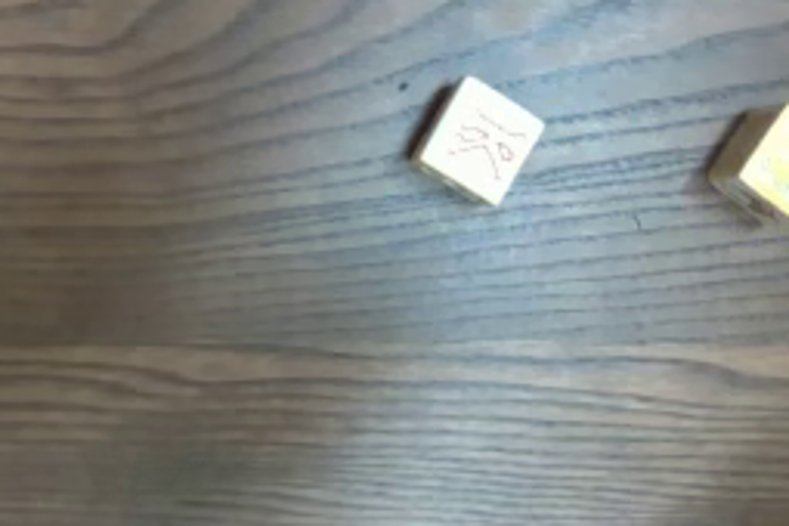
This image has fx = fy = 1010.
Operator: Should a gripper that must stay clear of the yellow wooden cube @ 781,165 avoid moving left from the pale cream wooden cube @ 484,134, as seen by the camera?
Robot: No
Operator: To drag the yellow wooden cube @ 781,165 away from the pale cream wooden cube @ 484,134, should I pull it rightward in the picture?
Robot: Yes
